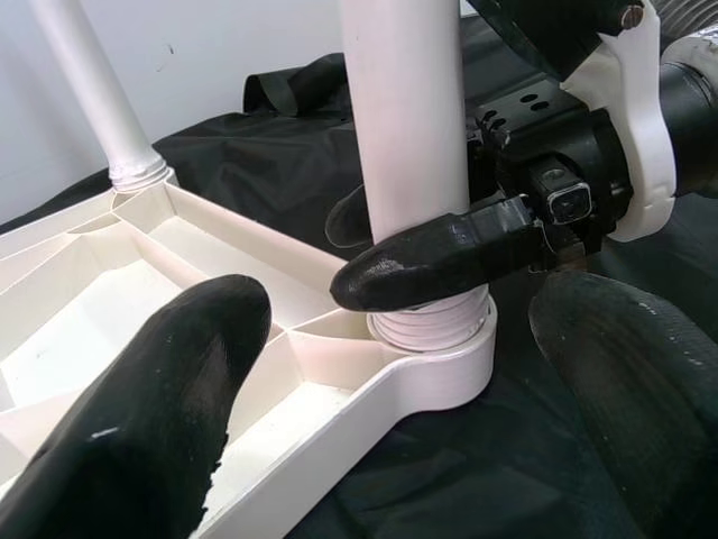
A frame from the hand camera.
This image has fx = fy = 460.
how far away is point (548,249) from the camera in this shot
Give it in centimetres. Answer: 14.0 cm
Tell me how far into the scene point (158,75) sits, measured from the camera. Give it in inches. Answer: 24.3 in
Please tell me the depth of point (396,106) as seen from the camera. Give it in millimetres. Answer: 138 mm
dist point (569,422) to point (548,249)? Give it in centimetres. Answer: 7.7 cm
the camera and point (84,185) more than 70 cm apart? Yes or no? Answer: no
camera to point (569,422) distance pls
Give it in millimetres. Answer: 173 mm
